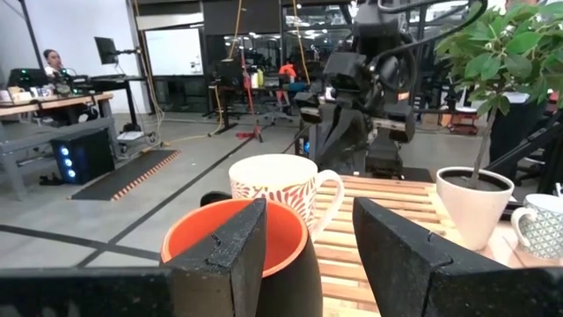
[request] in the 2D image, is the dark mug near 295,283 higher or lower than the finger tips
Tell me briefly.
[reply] The dark mug near 295,283 is lower in the 2D image.
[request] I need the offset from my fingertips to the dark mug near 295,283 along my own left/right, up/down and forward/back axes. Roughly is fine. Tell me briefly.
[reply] 0 cm to the left, 6 cm down and 3 cm forward.
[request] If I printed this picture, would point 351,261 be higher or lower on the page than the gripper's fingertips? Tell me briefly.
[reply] In the picture, point 351,261 appears lower than the gripper's fingertips.
